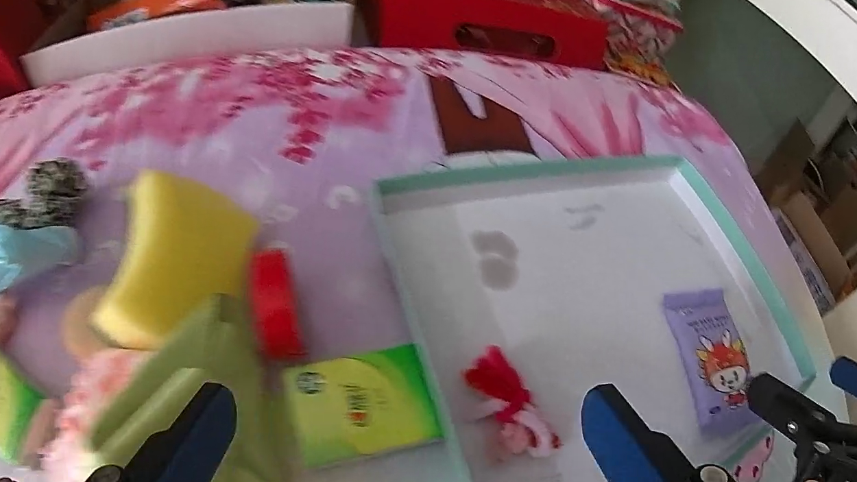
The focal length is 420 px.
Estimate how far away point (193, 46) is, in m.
0.359
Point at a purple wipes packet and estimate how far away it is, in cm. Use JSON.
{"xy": [714, 353], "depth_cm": 22.0}
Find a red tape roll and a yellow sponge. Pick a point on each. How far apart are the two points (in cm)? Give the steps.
Red tape roll: pixel (275, 305), depth ≈ 17.0 cm
Yellow sponge: pixel (175, 250), depth ≈ 17.3 cm
Offset across the image ≈ 5.6 cm
Depth offset = 17.3 − 17.0 = 0.3 cm
Total distance = √(offset across the image² + depth offset²) = √(5.6² + 0.3²) = 5.6 cm
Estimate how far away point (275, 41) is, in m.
0.380
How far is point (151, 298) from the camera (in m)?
0.153
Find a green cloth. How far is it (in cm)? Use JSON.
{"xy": [243, 460], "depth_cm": 15.3}
